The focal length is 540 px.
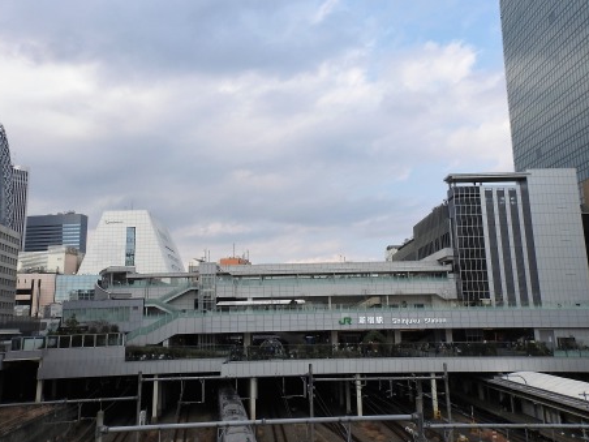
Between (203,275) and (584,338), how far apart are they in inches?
1952

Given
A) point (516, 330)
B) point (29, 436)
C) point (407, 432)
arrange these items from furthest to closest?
point (516, 330) > point (407, 432) > point (29, 436)

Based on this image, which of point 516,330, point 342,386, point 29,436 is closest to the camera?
point 29,436

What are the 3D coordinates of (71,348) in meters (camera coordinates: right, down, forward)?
(-20.04, 11.42, 49.06)

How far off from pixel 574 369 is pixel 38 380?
48.5 meters

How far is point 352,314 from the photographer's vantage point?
2395 inches

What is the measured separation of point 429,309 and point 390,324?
471 cm

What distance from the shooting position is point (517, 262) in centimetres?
7461

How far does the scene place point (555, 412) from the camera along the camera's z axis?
40623mm

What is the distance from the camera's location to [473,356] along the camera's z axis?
51143mm

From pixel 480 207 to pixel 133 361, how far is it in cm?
5047

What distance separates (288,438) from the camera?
43264 millimetres

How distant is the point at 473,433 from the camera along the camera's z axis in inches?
1681

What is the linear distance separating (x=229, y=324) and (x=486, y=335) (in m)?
34.6

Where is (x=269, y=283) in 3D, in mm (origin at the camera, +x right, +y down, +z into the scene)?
(-3673, 9035, 78718)

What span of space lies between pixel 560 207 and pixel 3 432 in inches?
2796

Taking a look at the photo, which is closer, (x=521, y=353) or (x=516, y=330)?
(x=521, y=353)

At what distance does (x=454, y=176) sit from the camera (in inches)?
2994

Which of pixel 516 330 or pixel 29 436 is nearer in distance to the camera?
pixel 29 436

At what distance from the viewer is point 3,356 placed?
4873 cm

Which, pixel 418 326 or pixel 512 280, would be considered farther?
pixel 512 280

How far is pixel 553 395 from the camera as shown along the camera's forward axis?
124 feet

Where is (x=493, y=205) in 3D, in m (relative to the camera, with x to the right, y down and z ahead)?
(28.11, -2.23, 75.95)
